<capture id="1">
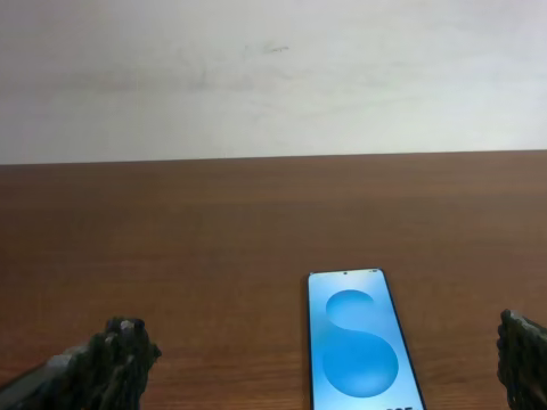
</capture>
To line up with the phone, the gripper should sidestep right.
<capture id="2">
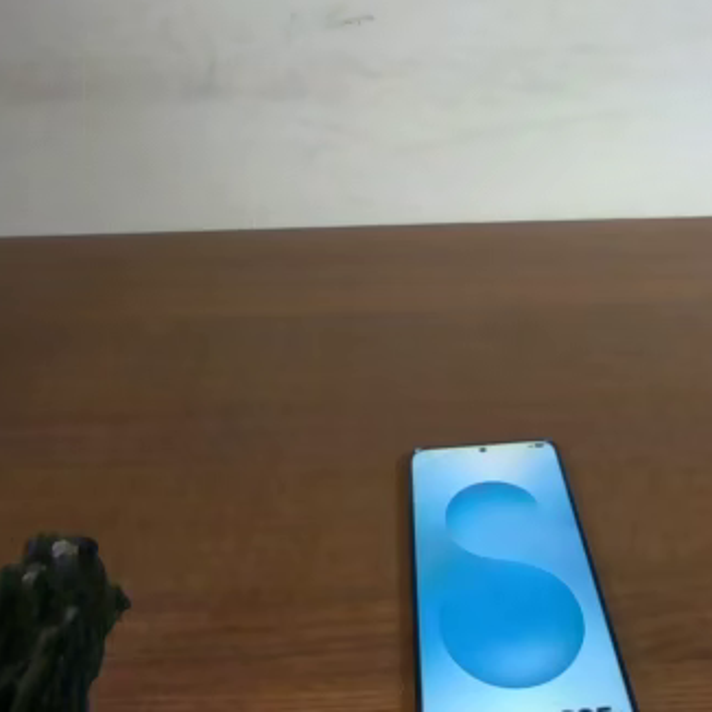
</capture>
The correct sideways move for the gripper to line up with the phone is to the right.
